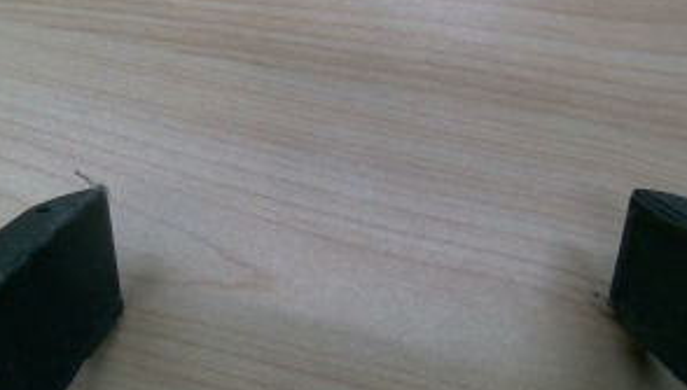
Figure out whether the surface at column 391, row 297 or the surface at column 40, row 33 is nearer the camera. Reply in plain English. The surface at column 391, row 297 is closest.
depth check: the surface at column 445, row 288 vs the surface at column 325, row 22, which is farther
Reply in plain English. The surface at column 325, row 22, I'd say.
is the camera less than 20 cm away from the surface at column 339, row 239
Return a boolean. True
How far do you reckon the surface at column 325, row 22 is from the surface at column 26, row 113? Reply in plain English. Close to 7.7 cm.
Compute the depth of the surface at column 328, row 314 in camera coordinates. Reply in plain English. It's about 10.1 cm away.
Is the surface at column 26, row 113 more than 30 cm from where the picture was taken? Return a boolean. False
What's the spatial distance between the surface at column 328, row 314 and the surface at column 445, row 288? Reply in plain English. Somewhere around 2.4 cm.
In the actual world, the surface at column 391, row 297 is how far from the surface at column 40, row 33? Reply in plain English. About 11.2 cm, straight-line.
